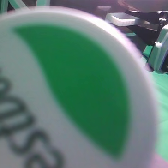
The distance between the lens and the spot at pixel (158, 10) is 52.9 centimeters.
The camera sees the spot at pixel (126, 10) at a depth of 45.8 centimeters.
From the lens, the spot at pixel (85, 10) is about 40.3 centimeters away.
In camera coordinates, the spot at pixel (119, 24) has a depth of 42.7 centimeters.
Along the camera's viewing axis, the spot at pixel (39, 1) is 37.2 centimeters out.
The distance from the camera to the spot at pixel (151, 11) is 51.6 centimeters.
The depth of the spot at pixel (165, 139) is 58.0 centimeters.
